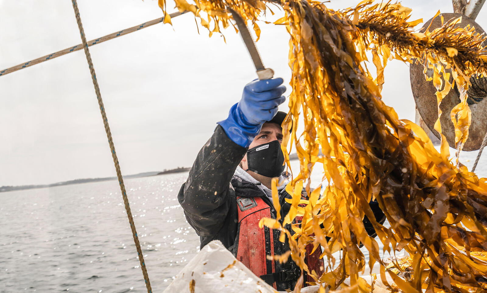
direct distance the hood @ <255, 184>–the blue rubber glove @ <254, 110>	19 inches.
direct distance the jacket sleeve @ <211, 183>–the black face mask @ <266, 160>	16 inches.
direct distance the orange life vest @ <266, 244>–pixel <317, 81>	29 inches.
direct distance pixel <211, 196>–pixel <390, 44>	26 inches.
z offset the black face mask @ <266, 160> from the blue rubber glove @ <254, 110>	18 inches.
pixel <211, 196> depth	40 inches.
